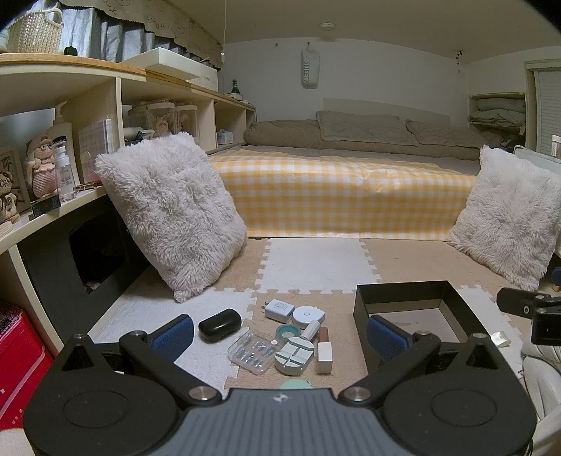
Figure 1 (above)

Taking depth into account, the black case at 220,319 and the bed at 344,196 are 499 millimetres apart.
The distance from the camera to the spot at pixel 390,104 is 1792 millimetres.
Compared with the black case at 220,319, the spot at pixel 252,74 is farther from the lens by 1333 millimetres.
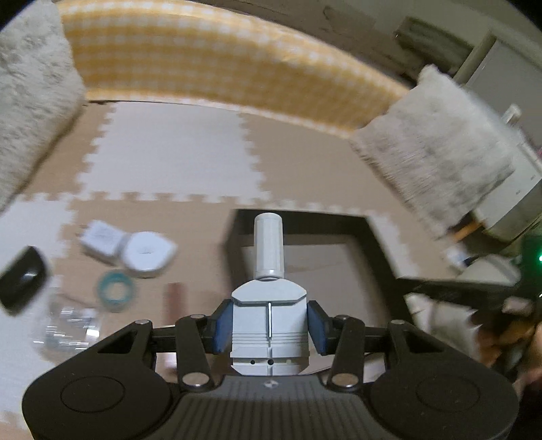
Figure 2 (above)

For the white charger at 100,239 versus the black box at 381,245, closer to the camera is the white charger.
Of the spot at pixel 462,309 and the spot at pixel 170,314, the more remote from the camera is the spot at pixel 462,309.
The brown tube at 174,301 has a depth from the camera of 247 millimetres.
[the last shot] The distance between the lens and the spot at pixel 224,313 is 127 millimetres.
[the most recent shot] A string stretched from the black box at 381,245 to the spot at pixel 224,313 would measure 259 millimetres.
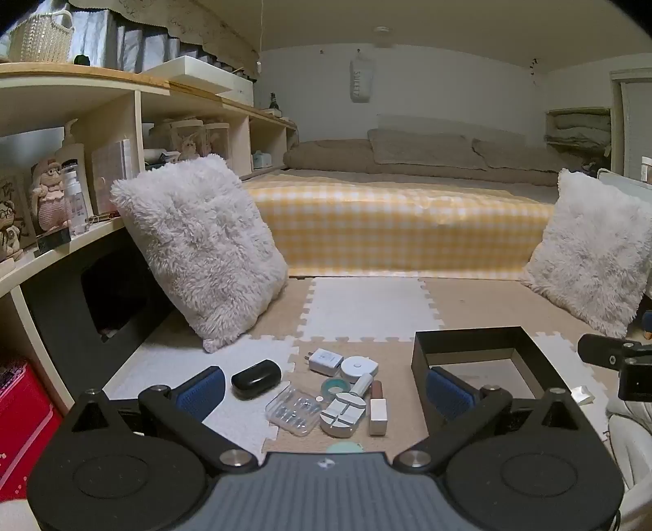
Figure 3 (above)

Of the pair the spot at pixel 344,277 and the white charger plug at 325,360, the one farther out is the spot at pixel 344,277.
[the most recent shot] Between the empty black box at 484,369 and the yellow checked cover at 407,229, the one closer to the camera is the empty black box.
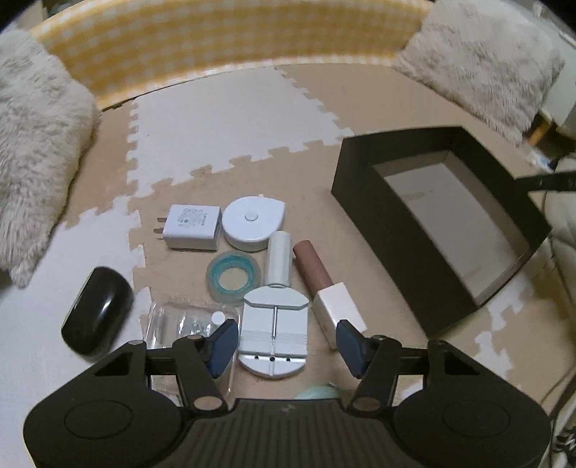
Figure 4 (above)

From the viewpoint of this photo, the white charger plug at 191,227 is 214 millimetres away.
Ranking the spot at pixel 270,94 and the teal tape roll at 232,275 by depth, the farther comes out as the spot at pixel 270,94.
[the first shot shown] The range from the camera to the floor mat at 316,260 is 695 millimetres.
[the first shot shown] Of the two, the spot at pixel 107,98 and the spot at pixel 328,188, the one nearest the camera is the spot at pixel 107,98.
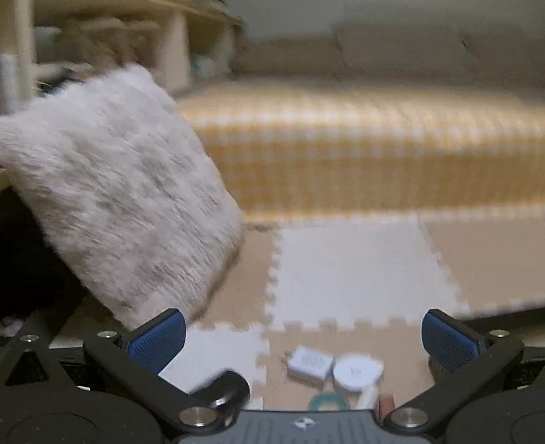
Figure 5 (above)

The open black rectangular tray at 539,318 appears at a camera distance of 342 millimetres.
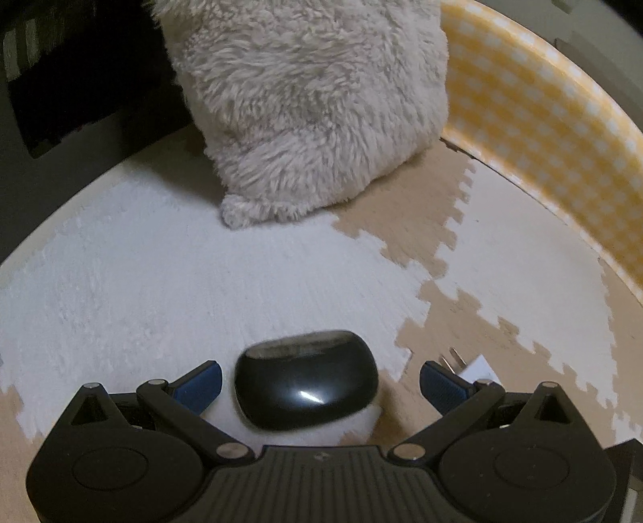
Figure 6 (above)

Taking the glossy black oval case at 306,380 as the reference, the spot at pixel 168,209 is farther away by 81 millimetres.
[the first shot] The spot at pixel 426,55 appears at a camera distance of 1495 millimetres.
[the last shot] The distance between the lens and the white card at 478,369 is 172 millimetres.
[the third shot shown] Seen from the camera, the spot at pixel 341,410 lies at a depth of 385 millimetres.
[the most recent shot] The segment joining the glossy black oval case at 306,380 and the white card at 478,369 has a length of 113 millimetres.
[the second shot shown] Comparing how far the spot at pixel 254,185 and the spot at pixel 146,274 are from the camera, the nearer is the spot at pixel 146,274.
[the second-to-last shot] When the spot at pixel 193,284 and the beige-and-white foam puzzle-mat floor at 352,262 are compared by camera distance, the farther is the beige-and-white foam puzzle-mat floor at 352,262.
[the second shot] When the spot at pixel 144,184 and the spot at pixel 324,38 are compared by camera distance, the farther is the spot at pixel 324,38.
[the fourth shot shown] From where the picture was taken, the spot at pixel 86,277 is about 207 millimetres away.
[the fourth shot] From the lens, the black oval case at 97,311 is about 166 millimetres away.
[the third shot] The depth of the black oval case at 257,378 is 434 millimetres.
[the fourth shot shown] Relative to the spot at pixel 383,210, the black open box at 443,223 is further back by 58 millimetres.
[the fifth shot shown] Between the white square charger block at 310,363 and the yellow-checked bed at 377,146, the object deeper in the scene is the yellow-checked bed.
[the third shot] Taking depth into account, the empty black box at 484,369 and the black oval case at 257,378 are 372 millimetres apart.
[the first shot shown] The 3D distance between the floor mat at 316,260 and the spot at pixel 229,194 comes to 303 millimetres.
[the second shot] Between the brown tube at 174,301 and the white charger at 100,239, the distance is 108 millimetres.
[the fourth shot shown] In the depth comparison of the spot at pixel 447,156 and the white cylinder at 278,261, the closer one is the white cylinder at 278,261.
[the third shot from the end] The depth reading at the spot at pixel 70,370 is 162 millimetres.
